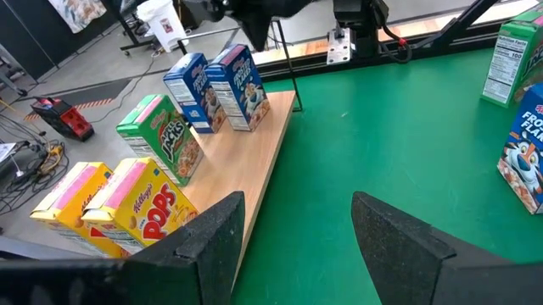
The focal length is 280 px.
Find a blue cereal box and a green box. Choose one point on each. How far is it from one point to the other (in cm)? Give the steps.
Blue cereal box: pixel (232, 74), depth: about 40.3 cm
Green box: pixel (153, 130), depth: about 36.3 cm
Offset across the image: about 13.1 cm
Depth offset = 40.3 - 36.3 = 4.0 cm
Distance = sqrt(offset across the image^2 + depth offset^2) = sqrt(13.1^2 + 4.0^2) = 13.7 cm
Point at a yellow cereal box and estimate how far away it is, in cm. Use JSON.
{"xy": [140, 207], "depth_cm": 26.4}
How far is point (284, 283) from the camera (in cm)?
32.1
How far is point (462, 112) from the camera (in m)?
0.425
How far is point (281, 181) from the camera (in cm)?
43.0
